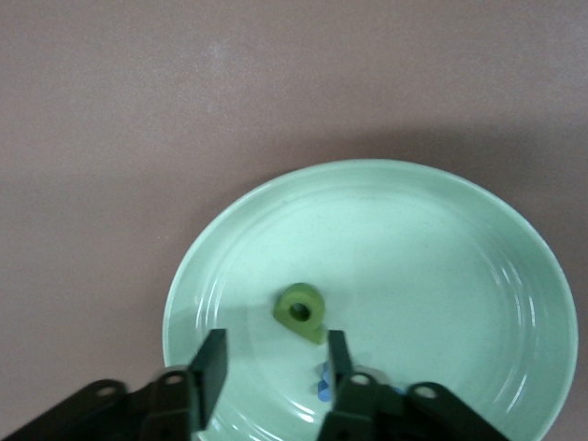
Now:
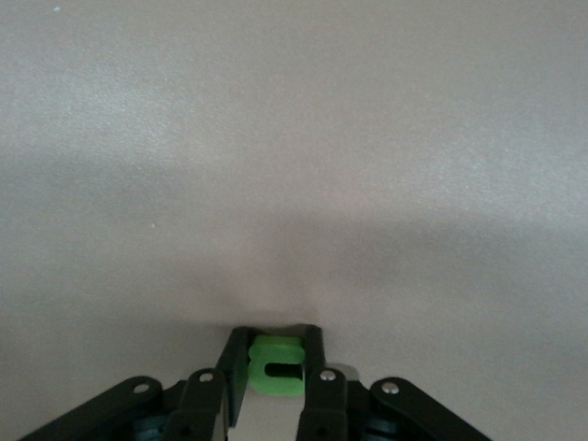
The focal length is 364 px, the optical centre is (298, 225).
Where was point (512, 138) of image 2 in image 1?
out of view
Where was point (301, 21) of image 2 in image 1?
out of view
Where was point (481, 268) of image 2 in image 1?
out of view
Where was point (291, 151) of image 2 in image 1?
out of view
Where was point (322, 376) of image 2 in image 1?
on the gripper
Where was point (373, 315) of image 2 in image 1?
out of view
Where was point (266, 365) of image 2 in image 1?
moved
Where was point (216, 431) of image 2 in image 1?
on the gripper
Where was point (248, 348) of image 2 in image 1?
on the gripper
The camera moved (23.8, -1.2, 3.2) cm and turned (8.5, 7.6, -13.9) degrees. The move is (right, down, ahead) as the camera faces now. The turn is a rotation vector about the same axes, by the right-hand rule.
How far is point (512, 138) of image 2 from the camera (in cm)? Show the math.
Same point in image 1: out of view, so can't triangulate
Depth ≈ 15.0 cm
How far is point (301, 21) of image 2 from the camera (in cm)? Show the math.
Same point in image 1: out of view, so can't triangulate
Depth ≈ 14.4 cm
